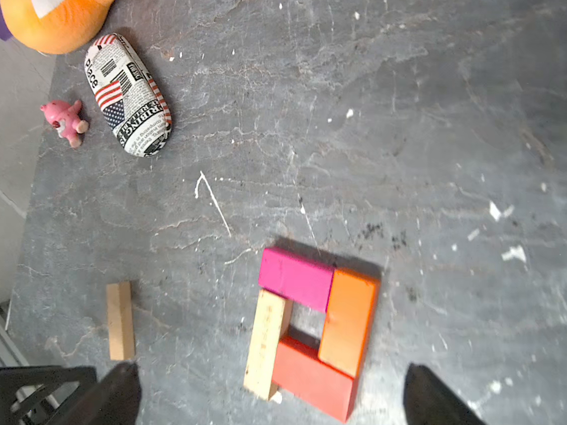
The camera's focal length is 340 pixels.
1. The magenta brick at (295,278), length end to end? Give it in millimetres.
58
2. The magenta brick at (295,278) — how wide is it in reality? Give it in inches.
1.3
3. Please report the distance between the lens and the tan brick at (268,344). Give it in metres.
0.262
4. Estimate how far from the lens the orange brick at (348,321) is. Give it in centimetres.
22.9
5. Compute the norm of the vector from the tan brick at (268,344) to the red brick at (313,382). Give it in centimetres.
4.2
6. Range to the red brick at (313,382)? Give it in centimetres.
23.9
